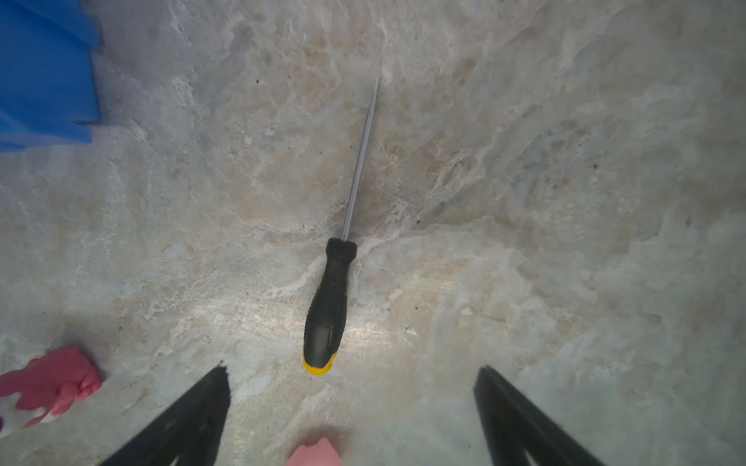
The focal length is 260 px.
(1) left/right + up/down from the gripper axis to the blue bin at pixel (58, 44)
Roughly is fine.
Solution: Left: 18 centimeters, up: 11 centimeters.
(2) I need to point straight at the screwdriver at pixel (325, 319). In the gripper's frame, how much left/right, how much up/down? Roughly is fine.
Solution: Left: 3 centimeters, down: 3 centimeters.
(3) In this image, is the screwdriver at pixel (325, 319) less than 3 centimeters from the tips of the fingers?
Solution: No.
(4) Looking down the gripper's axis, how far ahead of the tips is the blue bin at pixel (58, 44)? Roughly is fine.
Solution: 12 centimeters.
